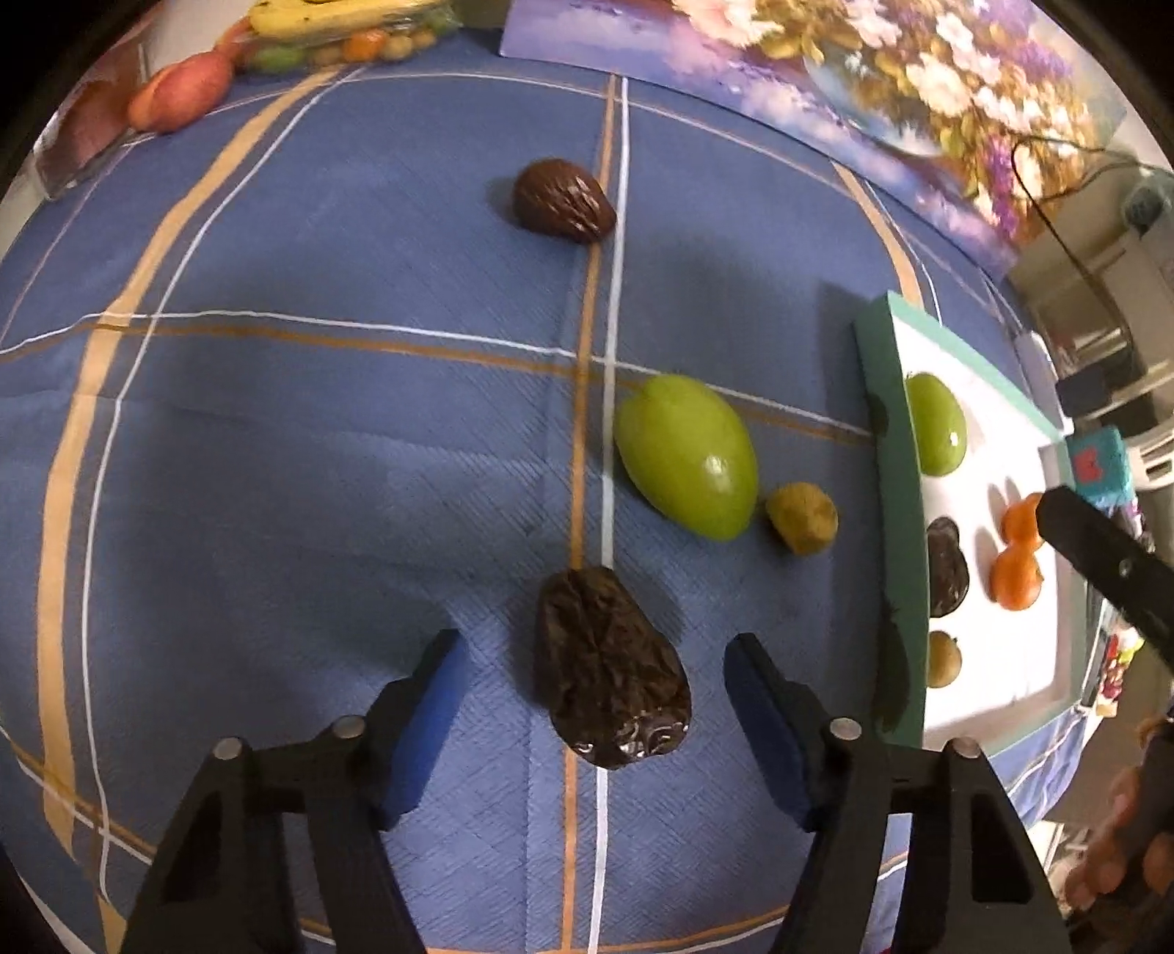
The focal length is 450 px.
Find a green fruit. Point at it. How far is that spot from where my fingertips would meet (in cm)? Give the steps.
Where the fingertips would meet: at (592, 633), depth ~ 13.1 cm
Green fruit: at (687, 452), depth ~ 11.5 cm
Forward = object depth - fingertip depth = 11.5 - 13.1 = -1.6 cm
Right of the fingertips ~ 2.5 cm
Down from the fingertips ~ -5.1 cm
Total distance = sqrt(forward**2 + right**2 + down**2) = sqrt((-1.6)**2 + 2.5**2 + (-5.1)**2) = 5.9 cm
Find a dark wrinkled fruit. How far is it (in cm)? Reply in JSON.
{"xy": [613, 684], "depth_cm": 10.2}
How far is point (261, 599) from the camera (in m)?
0.105
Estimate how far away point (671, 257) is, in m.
0.170
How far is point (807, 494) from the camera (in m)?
0.138
